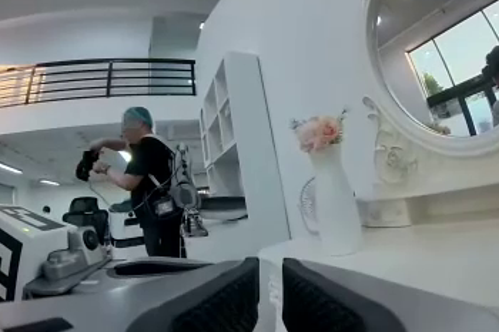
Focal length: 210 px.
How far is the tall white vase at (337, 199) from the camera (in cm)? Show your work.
Real size: about 8.2 cm
Opposite edges: (315, 205), (353, 196)
Size in the image = sqrt((353 - 315)^2 + (205 - 196)^2) = 39 px
Depth = focal length * real size / size in the image = 210 * 8.2 / 39 = 44.2 cm
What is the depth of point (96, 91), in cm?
301.9
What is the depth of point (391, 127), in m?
0.60
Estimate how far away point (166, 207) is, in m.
1.11
